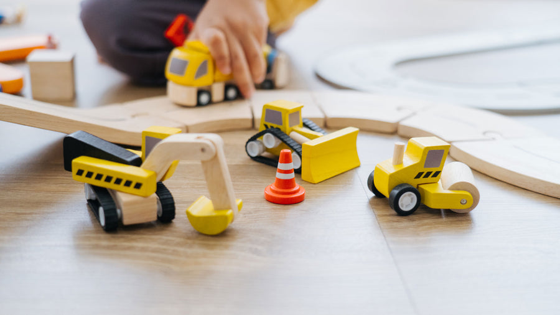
Tell me if the excavator bucket at pixel (210, 216) would slide into a 0.4 inches opening without touching the sides.
No.
How wide do my fingers need to spread to hold the orange traffic cone at pixel (285, 183), in inches? Answer in a sentence.
It measures about 1.0 inches.
What is the longest dimension of the orange traffic cone at pixel (285, 183), in inches? Answer in a sentence.
I'd guess 1.4 inches.
Please report the distance between the lens and the orange traffic cone at pixel (285, 183). [inches] Answer in a sentence.
I'd estimate 19.9 inches.
camera to the wooden toy bulldozer at pixel (302, 143) distance pls
[inches] Answer in a sentence.
The camera is 21.4 inches from the wooden toy bulldozer at pixel (302, 143).
